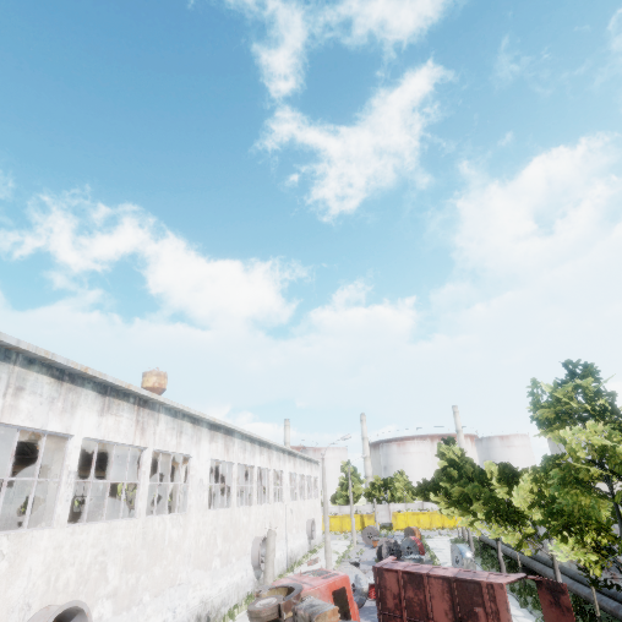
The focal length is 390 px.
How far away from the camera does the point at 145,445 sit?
1577 centimetres

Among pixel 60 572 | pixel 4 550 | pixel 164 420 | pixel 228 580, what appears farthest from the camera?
pixel 228 580

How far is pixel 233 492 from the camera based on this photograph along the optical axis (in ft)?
78.4

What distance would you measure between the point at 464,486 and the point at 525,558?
19.1ft

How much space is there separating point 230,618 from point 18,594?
13823 millimetres

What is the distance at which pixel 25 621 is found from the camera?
386 inches

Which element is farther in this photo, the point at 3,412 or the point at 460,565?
the point at 460,565

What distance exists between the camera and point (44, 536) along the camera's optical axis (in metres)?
10.7

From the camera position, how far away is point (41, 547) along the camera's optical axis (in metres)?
10.6

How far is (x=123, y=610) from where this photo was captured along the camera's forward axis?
13.2 m

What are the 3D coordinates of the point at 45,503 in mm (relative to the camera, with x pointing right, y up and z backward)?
(-9795, -7210, -14195)

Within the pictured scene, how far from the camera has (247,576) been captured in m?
24.2

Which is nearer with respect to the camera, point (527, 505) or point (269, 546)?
point (269, 546)

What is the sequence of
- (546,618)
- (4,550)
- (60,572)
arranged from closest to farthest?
1. (4,550)
2. (60,572)
3. (546,618)

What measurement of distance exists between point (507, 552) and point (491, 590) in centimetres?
2270

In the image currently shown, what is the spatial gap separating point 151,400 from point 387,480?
6837cm

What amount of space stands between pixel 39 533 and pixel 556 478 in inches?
632

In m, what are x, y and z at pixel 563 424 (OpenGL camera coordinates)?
(9.08, -4.15, -13.91)

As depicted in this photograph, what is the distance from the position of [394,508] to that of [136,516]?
6300cm

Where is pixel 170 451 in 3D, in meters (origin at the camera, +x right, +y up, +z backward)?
(-6.37, -6.48, -17.56)

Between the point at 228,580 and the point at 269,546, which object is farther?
the point at 228,580

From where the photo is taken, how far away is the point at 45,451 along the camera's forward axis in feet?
49.2

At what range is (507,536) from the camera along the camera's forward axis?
18.8m
